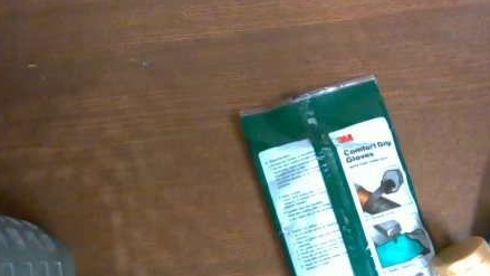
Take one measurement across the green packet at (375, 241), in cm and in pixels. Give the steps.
True span ≈ 12.8 cm
Endpoints: (292, 268), (425, 226)
Apparent span = √((425 - 292)² + (268 - 226)²) = 139 px
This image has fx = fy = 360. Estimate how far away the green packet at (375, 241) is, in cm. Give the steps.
Distance from the camera = focal length × true span / apparent span = 360 × 12.8 / 139 = 33.2 cm
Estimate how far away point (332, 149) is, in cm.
34.1
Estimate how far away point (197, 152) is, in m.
0.367
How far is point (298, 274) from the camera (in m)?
0.329
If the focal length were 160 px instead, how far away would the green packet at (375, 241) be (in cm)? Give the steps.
Distance from the camera = focal length × true span / apparent span = 160 × 12.8 / 139 = 14.7 cm
